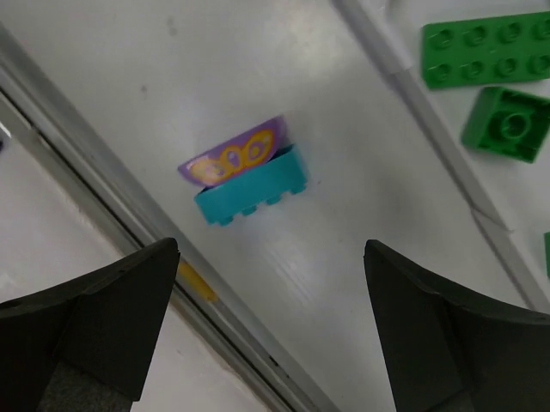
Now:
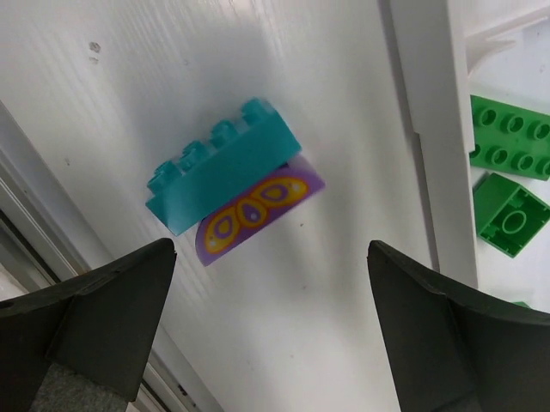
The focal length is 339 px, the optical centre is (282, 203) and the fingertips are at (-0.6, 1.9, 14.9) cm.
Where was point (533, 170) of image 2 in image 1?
[524, 71]
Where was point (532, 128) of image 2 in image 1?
[501, 32]
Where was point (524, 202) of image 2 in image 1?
[518, 103]
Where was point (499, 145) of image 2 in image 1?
[472, 59]
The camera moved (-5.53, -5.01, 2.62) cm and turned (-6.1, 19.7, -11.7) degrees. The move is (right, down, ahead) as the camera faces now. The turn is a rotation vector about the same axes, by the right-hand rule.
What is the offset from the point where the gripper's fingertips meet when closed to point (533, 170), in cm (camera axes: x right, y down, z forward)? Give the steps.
In image 1: (524, 71)
Lens distortion: small
With the camera's turn undone = (524, 71) rotated by (6.1, -19.7, 11.7) degrees = (405, 89)
Shift in x = 405 - 533 = -128 px
Pixels from centre = 405 - 282 = 123 px
Depth = (focal length * move right - pixels from centre * move ahead) / shift = (339 * (-5.53) - 123 * 2.62) / (-128) = (-1874.67 - 322.26) / (-128) = -2196.93 / (-128) = 17.2 cm
Right of the camera: about 13.0 cm
Down from the camera: about -1.7 cm
From the fingertips = (right, down, depth) - fingertips = (13.0, -1.7, 17.2) - (-0.6, 1.9, 14.9) = (13.6, -3.6, 2.3) cm
Would closing now pinch that exact spot? no
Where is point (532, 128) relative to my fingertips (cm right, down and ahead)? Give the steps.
In image 1: (501, 32)
Lens distortion: small
With the camera's turn undone = (501, 32) rotated by (6.1, -19.7, 11.7) degrees = (397, 48)
Shift in x = 397 - 532 = -135 px
Pixels from centre = 397 - 282 = 115 px
Depth = (focal length * move right - pixels from centre * move ahead) / shift = (339 * (-5.53) - 115 * 2.62) / (-135) = (-1874.67 - 301.3) / (-135) = -2175.97 / (-135) = 16.1 cm
Right of the camera: about 12.1 cm
Down from the camera: about -3.6 cm
From the fingertips = (right, down, depth) - fingertips = (12.1, -3.6, 16.1) - (-0.6, 1.9, 14.9) = (12.7, -5.5, 1.2) cm
Would closing now pinch that exact spot? no
